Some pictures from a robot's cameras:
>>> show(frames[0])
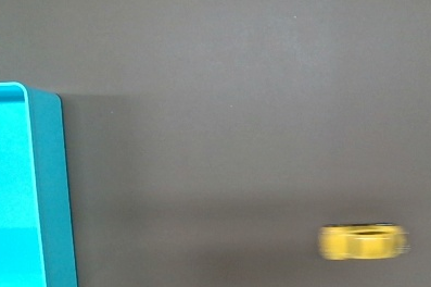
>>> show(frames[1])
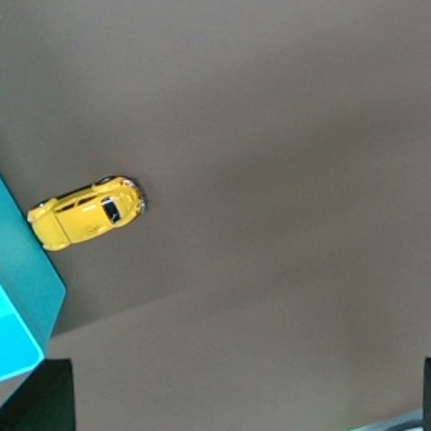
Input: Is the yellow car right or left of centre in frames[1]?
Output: left
